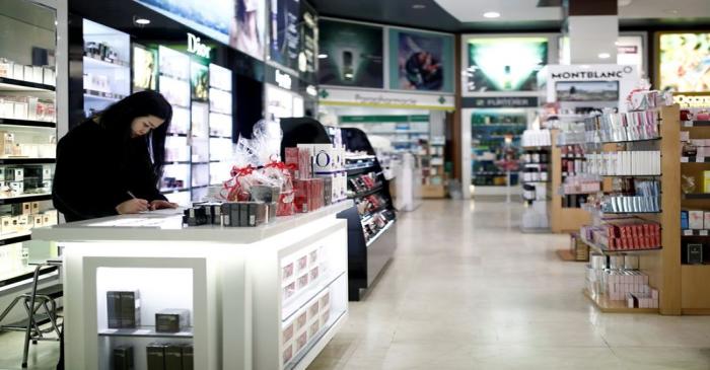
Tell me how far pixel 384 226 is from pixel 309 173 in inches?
145

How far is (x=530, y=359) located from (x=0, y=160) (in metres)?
3.83

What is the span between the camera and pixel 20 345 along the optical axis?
16.9 feet

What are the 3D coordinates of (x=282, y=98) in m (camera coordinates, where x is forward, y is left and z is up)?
(12.54, 1.16, 1.38)

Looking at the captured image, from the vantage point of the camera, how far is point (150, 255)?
134 inches

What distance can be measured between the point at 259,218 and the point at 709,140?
385cm

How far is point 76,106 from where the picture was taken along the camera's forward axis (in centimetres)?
594

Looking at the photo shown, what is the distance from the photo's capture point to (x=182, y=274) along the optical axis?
3.58 metres

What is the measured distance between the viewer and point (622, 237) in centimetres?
598

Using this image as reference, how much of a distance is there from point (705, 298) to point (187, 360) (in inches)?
163

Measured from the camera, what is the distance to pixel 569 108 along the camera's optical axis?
12055 millimetres

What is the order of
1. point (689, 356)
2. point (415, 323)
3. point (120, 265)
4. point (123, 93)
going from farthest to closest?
point (123, 93)
point (415, 323)
point (689, 356)
point (120, 265)

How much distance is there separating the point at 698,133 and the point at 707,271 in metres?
1.04

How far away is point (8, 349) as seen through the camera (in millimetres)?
5043

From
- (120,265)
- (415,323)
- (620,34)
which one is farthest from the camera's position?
(620,34)

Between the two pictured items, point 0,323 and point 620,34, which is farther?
point 620,34

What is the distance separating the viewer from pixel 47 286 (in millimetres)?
5879

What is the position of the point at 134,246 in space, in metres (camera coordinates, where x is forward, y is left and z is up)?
(3.41, 0.96, -0.27)

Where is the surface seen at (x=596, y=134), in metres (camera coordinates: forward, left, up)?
(6.70, -2.06, 0.43)

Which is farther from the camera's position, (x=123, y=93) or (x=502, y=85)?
(x=502, y=85)

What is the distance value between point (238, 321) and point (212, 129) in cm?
638

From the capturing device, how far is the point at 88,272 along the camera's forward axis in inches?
132

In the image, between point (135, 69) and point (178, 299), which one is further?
point (135, 69)
